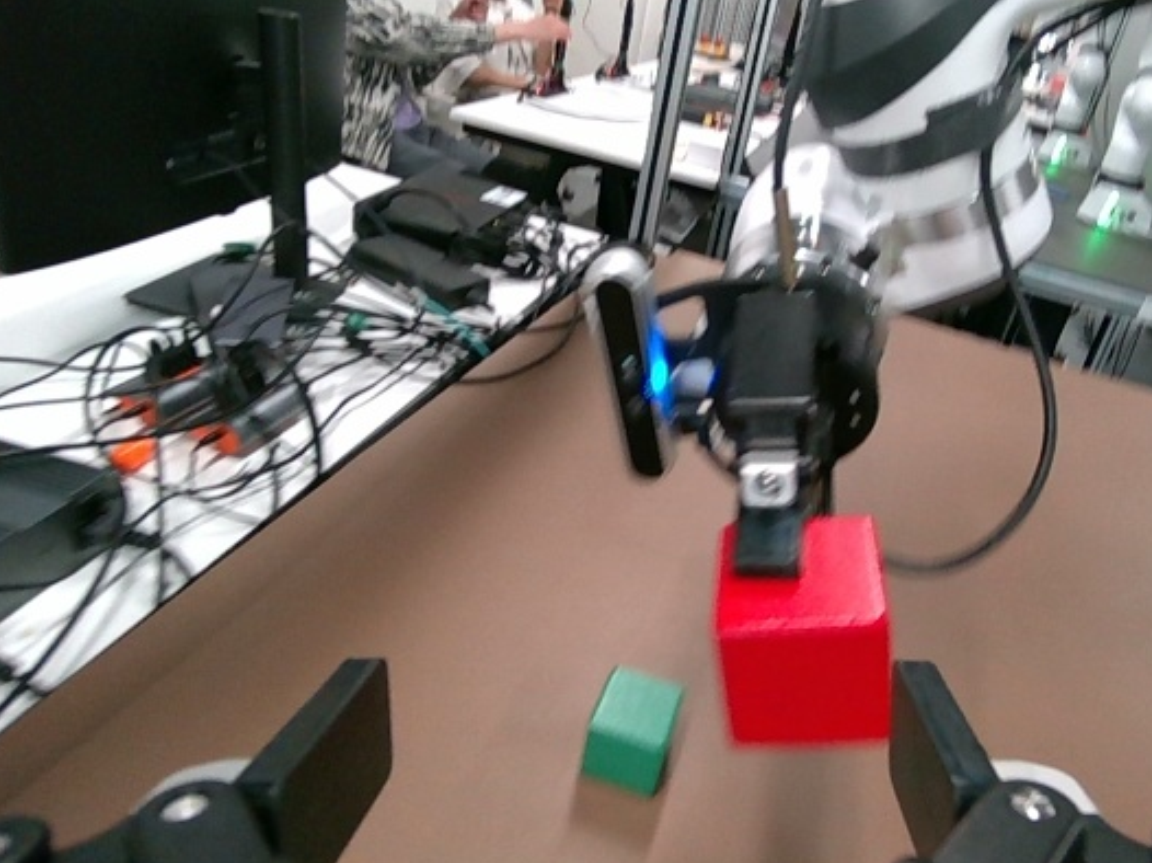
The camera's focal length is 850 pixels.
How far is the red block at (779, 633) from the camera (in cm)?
30.8
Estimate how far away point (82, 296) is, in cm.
91.7
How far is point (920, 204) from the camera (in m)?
0.433
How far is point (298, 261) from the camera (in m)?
0.996
